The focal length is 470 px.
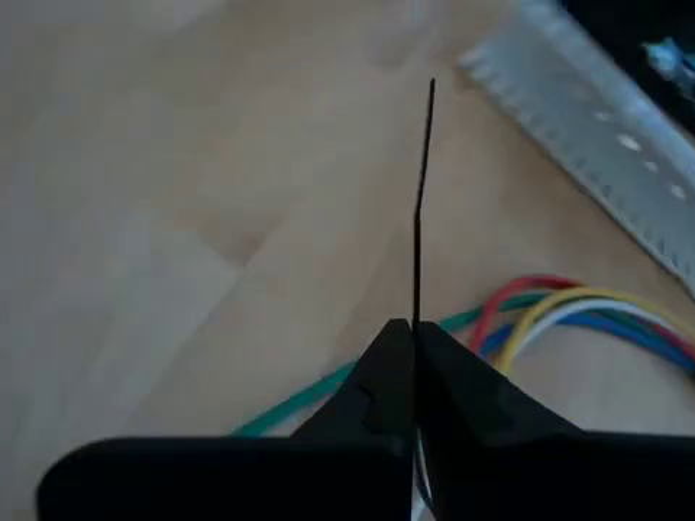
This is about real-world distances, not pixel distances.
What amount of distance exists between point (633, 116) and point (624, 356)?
5.68 inches

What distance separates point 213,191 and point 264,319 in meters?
0.05

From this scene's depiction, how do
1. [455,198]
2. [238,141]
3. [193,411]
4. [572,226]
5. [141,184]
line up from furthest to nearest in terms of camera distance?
[572,226], [455,198], [238,141], [141,184], [193,411]

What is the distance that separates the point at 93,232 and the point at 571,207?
0.846 feet

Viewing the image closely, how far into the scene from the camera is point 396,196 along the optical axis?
0.21m

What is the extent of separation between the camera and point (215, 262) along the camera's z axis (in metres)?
0.16

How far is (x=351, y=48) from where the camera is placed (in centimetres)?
24.8

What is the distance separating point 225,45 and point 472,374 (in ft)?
0.62

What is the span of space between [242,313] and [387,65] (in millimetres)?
168

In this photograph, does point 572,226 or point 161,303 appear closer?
point 161,303

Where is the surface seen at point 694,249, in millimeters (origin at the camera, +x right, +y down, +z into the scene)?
(238, -7, 310)

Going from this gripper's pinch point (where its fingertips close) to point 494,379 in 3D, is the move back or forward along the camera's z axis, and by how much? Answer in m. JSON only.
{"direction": "back", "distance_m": 0.036}

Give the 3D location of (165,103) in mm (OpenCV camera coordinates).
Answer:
(-69, -60, 180)

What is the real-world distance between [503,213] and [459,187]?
0.096ft

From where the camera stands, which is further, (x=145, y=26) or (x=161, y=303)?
(x=145, y=26)

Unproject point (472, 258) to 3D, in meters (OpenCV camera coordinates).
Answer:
(0.060, -0.001, 0.221)

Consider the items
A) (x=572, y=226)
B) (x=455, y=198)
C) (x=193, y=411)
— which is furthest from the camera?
(x=572, y=226)

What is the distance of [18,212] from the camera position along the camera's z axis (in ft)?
0.47

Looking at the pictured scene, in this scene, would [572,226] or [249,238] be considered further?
[572,226]

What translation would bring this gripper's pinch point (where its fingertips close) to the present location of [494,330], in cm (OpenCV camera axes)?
(5.0, 1.2, 9.3)

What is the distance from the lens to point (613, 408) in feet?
0.73

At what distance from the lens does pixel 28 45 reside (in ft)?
0.54

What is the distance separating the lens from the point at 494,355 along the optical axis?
19.5cm

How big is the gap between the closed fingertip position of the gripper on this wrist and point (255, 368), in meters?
0.07

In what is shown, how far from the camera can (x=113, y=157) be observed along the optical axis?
16.2 cm

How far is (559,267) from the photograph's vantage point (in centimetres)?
25.2

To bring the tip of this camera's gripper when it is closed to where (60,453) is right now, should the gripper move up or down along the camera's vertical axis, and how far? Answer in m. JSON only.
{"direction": "down", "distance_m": 0.032}
